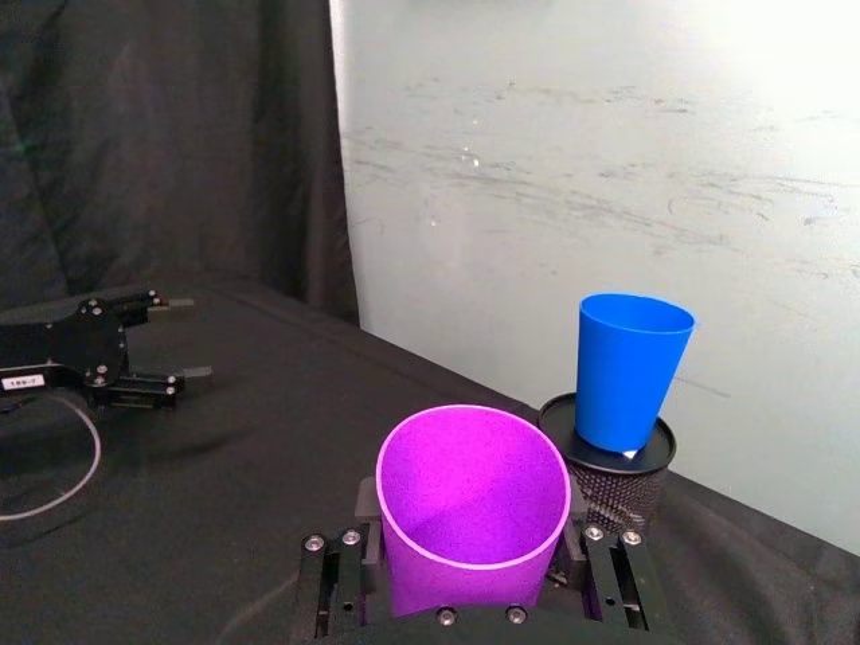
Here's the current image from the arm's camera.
Measured end to end, the blue cup at x=634, y=336 is approximately 96mm.
The physical width of the blue cup at x=634, y=336 comes out to 50mm.
